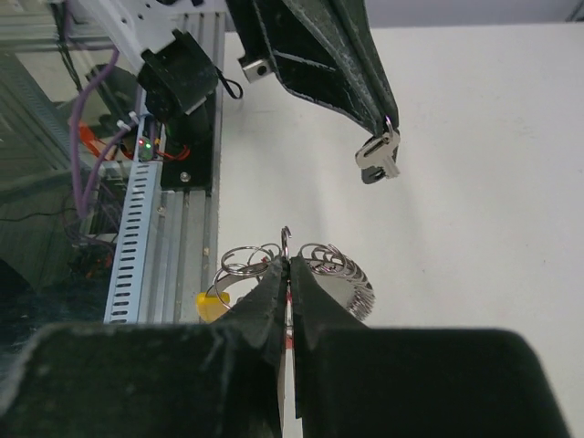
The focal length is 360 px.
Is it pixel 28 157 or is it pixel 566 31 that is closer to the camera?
pixel 566 31

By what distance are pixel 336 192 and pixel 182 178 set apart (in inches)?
8.36

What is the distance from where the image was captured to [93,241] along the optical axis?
91.7cm

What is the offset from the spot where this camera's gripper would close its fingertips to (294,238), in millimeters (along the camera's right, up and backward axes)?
(2, -4, -303)

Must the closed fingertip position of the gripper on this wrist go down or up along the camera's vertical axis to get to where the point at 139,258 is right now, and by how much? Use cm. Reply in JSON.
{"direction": "down", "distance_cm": 2.9}

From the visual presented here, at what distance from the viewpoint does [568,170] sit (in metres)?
0.513

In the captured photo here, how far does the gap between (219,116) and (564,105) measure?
56.0 centimetres

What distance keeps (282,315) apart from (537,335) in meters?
0.435

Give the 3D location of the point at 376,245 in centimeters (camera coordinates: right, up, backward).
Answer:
(10.5, -3.0, -45.1)

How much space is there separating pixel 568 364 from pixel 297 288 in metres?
0.435

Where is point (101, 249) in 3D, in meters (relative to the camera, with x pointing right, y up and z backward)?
(-0.491, -0.072, -0.903)

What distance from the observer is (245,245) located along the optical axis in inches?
17.60

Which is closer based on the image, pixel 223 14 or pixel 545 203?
pixel 545 203

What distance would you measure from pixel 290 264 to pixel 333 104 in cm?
9.8

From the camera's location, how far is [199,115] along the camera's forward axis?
1.570 ft

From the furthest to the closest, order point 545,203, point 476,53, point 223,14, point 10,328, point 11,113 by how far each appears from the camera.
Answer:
point 11,113 > point 223,14 > point 476,53 > point 545,203 > point 10,328

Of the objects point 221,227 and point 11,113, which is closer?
point 221,227

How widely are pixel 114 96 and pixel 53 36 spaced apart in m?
0.140

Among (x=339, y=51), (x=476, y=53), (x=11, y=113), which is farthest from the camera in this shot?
(x=11, y=113)

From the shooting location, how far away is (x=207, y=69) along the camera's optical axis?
1.392ft

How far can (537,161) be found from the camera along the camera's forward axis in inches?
20.46

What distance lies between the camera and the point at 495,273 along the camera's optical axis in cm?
43.5

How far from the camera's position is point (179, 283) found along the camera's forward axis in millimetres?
425

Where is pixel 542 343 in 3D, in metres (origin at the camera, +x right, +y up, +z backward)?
(0.281, -0.138, -0.396)

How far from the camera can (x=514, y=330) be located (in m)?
0.403

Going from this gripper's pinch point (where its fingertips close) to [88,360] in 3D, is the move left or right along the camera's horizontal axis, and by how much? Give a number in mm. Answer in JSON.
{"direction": "left", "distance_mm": 17}

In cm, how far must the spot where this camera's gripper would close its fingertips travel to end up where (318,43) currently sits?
10.9
